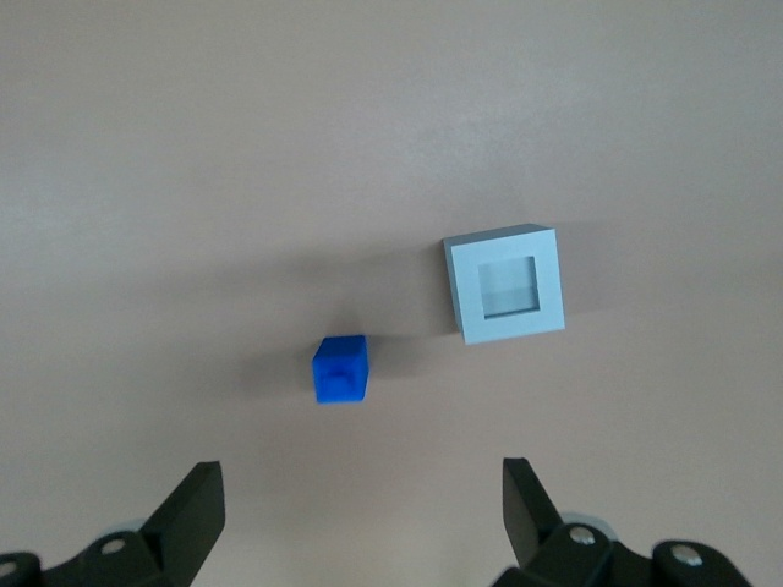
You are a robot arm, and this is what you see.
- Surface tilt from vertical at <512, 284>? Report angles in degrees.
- 88 deg
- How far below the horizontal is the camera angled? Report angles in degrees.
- 78 deg
